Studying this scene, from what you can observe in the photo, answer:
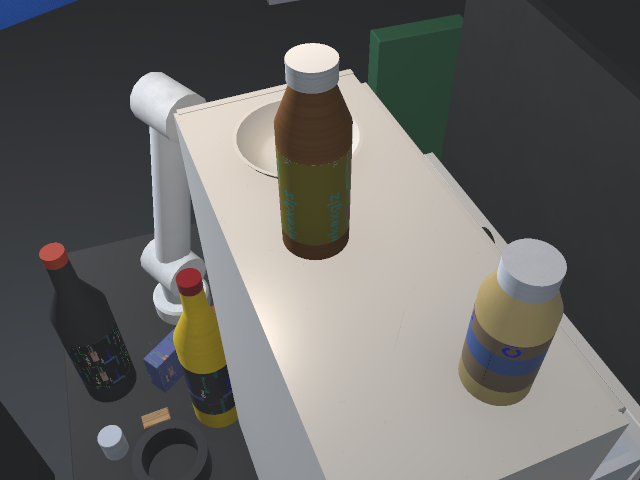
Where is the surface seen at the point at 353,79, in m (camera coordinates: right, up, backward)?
(0.030, 0.145, -0.591)

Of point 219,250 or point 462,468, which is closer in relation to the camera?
point 462,468

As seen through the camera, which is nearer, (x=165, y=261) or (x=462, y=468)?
(x=462, y=468)

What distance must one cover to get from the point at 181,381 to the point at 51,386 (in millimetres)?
1102

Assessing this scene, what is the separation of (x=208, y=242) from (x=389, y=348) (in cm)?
25.3

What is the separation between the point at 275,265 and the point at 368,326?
0.258 ft

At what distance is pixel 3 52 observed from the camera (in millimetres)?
3193

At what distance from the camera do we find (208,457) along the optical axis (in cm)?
89.2

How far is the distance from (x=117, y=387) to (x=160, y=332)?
0.130 metres

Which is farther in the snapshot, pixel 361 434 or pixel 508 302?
pixel 361 434

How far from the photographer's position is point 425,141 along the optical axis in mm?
2246

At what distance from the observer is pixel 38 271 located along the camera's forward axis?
87.92 inches

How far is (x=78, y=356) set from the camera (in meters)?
0.899

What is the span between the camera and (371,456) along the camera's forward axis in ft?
1.144

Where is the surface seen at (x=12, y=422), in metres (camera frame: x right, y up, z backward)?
(-0.709, -0.421, -1.505)

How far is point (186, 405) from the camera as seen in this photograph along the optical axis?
98.7cm

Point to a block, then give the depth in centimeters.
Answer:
(155, 418), 95.0 centimeters

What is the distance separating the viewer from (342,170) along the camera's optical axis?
0.395m
